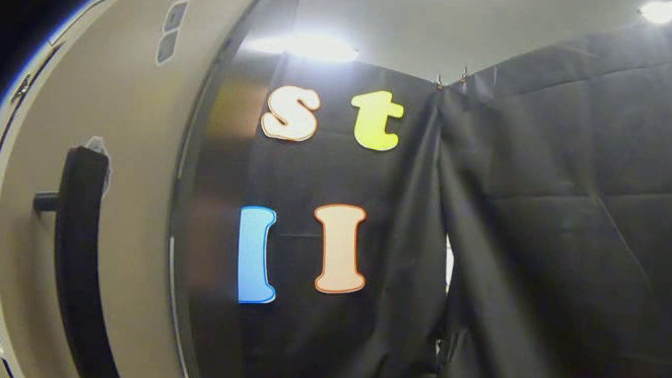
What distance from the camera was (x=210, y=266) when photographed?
40.2 cm

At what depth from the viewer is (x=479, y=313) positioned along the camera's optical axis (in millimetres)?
740

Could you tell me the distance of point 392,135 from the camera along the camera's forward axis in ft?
3.90

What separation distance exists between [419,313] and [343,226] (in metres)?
0.41

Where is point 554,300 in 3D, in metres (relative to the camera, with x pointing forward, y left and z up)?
(0.554, -0.480, -0.270)

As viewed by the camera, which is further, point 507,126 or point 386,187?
point 386,187

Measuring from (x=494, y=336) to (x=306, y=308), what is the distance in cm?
57.7

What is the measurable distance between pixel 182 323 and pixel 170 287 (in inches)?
1.71

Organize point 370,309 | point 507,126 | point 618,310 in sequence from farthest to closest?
point 370,309 → point 507,126 → point 618,310

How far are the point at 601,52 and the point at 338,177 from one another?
89.8cm

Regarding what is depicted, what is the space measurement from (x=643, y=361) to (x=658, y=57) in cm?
78.2

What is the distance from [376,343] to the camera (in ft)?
3.25

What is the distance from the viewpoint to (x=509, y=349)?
0.62m

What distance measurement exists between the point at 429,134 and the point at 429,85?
29.0cm

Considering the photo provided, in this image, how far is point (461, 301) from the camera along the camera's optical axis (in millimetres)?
875

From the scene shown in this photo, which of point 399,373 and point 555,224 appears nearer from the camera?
point 555,224

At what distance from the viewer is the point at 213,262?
1.374 ft

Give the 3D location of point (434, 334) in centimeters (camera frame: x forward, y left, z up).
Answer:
(90.8, -30.4, -53.5)

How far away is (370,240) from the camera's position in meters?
1.07

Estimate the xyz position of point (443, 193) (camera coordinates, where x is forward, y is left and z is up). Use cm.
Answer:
(104.1, -35.4, -1.0)

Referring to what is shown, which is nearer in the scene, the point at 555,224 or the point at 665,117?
the point at 665,117

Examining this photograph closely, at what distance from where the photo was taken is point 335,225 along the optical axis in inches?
41.16

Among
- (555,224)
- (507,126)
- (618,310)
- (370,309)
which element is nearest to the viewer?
(618,310)
